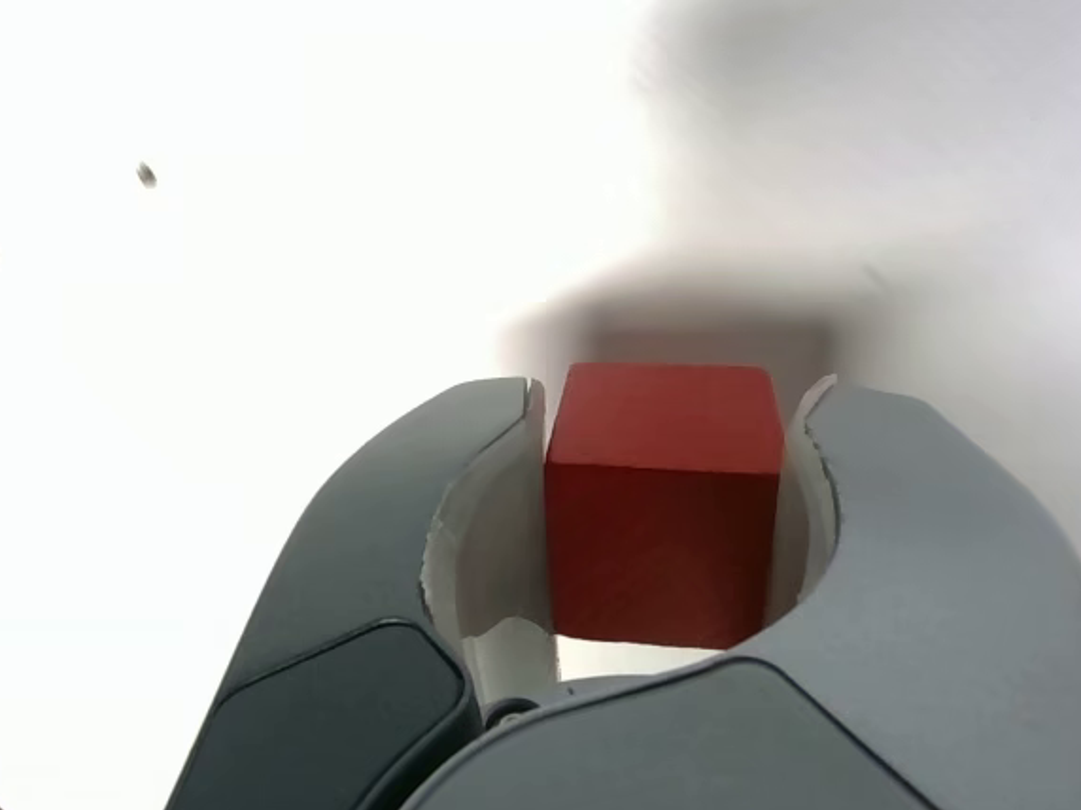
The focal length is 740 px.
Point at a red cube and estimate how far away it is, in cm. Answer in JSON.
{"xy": [666, 452], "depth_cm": 11.5}
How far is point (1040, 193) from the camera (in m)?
0.15
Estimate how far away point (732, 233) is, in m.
0.16
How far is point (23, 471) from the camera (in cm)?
23.1
